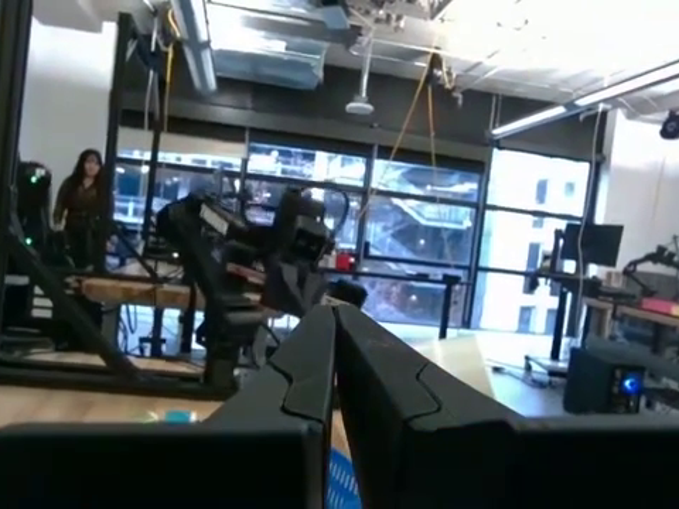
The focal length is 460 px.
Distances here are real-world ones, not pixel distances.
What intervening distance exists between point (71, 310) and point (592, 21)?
4.038 metres

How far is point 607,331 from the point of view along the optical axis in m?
3.573

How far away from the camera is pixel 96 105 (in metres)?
3.125

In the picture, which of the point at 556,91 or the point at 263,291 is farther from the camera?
the point at 556,91

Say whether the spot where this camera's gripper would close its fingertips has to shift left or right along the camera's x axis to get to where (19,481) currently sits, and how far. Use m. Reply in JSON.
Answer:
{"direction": "left", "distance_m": 0.026}

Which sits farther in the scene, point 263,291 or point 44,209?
point 44,209

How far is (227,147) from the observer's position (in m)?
4.068

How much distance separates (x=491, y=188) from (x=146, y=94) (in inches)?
128.95

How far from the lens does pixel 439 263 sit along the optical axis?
14.999ft

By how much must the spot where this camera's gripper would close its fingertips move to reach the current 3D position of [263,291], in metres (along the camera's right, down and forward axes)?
(-0.094, 0.028, 0.448)

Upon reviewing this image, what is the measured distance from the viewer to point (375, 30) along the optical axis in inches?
147.83

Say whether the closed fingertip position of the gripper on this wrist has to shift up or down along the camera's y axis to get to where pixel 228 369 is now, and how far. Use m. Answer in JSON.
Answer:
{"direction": "down", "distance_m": 0.166}

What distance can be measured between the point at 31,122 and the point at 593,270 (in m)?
4.342

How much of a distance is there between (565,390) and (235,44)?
11.913ft

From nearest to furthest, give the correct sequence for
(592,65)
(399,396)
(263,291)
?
(399,396) → (263,291) → (592,65)

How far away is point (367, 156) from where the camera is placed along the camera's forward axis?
4400 millimetres

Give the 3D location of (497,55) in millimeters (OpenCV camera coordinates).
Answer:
(1329, -1690, 3993)

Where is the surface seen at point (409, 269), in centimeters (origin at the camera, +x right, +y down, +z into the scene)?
(65.7, 14.0, 448.7)

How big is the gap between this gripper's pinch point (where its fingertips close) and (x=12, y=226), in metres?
0.723

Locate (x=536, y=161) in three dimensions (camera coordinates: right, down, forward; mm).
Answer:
(1935, -918, 4700)

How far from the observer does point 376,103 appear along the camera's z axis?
4384 millimetres

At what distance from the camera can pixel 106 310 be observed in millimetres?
1674

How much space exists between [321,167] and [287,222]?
3799 millimetres

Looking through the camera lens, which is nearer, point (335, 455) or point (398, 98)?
point (335, 455)

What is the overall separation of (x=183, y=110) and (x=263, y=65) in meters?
0.843

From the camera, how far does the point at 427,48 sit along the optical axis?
13.127 ft

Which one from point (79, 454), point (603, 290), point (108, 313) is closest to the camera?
point (79, 454)
